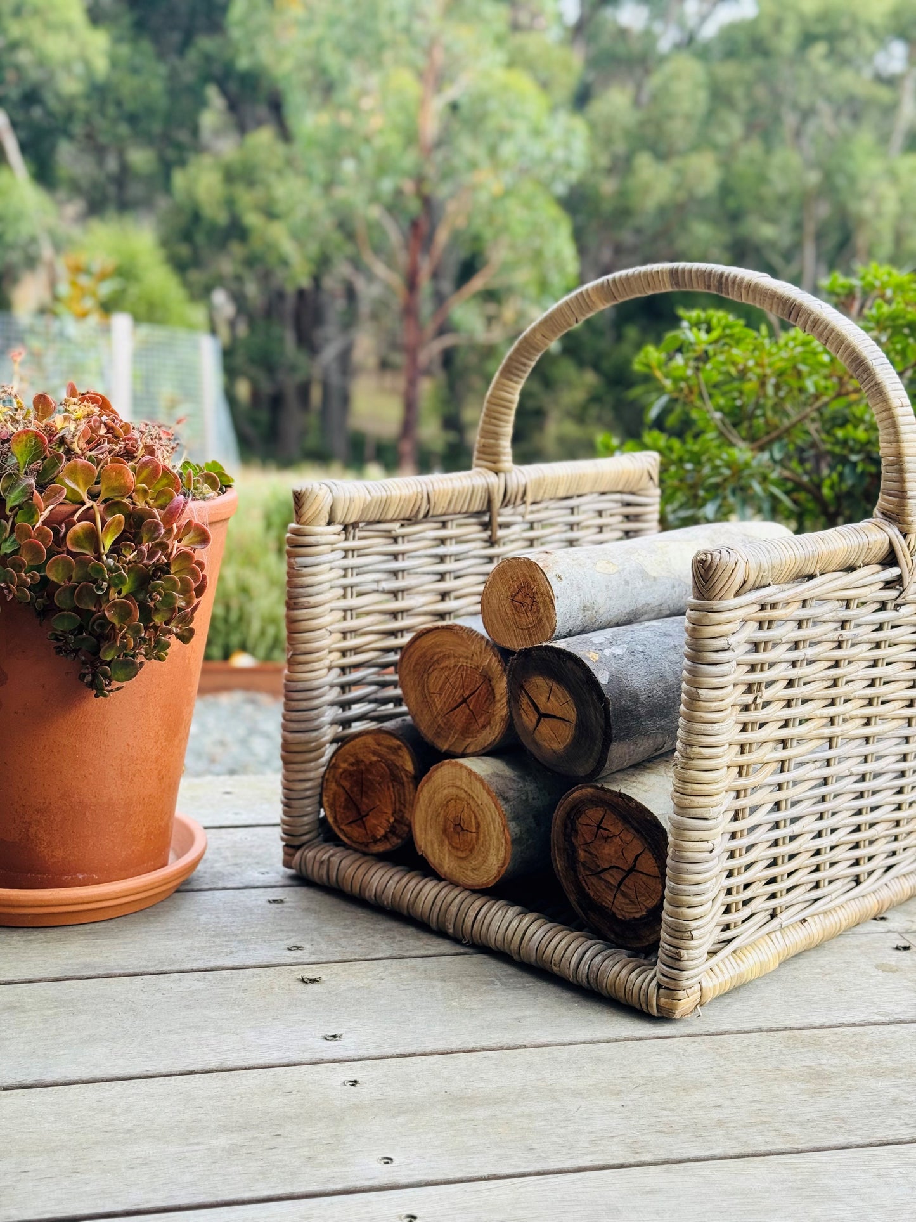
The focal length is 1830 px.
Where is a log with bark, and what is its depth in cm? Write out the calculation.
Position in the image: (602, 583)
Edges: (482, 617), (785, 529)
Apparent size = √((785 − 482)² + (617 − 529)²) = 316 px
Actual size ≈ 25.0 cm
Distance from the camera = focal length × actual size ÷ apparent size = 1830 × 25.0 ÷ 316 = 144.8 cm
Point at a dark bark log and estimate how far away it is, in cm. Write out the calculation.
Position in the image: (617, 851)
Edges: (615, 943), (619, 772)
Apparent size = √((619 − 615)² + (943 − 772)²) = 171 px
Actual size ≈ 13.0 cm
Distance from the camera = focal length × actual size ÷ apparent size = 1830 × 13.0 ÷ 171 = 139.1 cm
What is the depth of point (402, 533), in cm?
153.0
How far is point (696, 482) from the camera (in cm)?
199.1
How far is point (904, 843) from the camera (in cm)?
151.3
